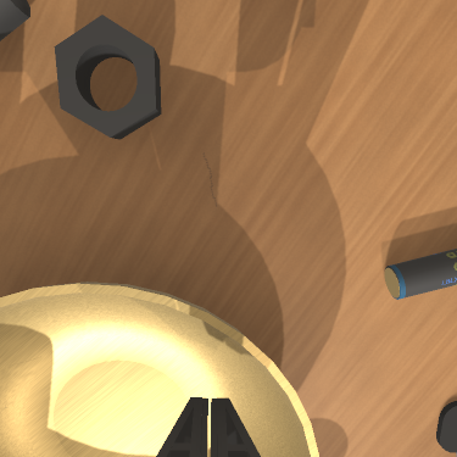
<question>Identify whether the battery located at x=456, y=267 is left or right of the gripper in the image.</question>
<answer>right</answer>
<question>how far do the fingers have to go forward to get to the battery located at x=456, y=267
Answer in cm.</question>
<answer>2.5 centimetres</answer>
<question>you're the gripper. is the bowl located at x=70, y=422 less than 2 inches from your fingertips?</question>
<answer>nope</answer>
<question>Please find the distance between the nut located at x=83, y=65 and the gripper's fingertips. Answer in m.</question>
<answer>0.129 metres</answer>
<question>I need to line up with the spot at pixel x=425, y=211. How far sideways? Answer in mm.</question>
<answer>right 88 millimetres</answer>
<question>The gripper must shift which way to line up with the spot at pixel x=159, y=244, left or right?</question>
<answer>left</answer>
